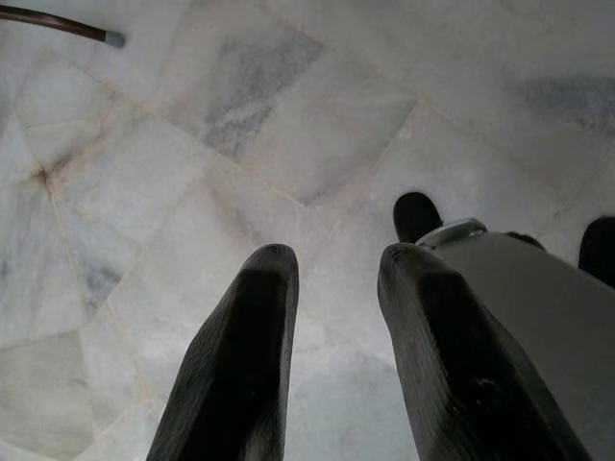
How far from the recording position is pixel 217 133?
702mm

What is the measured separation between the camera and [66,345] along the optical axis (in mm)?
795

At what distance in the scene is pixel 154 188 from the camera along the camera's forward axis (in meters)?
0.733

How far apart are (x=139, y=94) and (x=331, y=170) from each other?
39.5 cm

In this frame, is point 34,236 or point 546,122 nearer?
point 546,122

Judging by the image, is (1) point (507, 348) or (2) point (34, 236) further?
(2) point (34, 236)

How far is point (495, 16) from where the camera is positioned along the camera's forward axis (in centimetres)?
60.7

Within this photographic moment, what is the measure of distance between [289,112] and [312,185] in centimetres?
13.3

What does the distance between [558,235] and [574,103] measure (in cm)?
20.4

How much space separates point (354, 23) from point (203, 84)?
11.20 inches

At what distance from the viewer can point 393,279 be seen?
3.44 inches

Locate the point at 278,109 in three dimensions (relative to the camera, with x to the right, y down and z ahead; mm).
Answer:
(-57, -211, 678)

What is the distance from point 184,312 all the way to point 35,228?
0.369 meters

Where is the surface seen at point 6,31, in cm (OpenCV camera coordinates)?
(-63.2, -41.3, 80.7)

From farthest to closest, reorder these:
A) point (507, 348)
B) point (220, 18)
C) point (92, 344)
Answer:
point (92, 344) > point (220, 18) > point (507, 348)

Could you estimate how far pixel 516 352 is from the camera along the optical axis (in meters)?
0.061

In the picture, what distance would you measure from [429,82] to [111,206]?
2.043 ft

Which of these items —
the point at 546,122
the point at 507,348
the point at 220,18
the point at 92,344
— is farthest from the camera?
the point at 92,344

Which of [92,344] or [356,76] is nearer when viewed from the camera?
[356,76]

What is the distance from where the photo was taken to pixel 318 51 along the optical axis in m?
0.661

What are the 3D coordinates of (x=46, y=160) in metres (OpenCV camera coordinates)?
(-0.536, -0.141, 0.784)

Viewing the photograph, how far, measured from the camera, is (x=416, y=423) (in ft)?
0.238

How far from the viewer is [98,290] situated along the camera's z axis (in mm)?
771
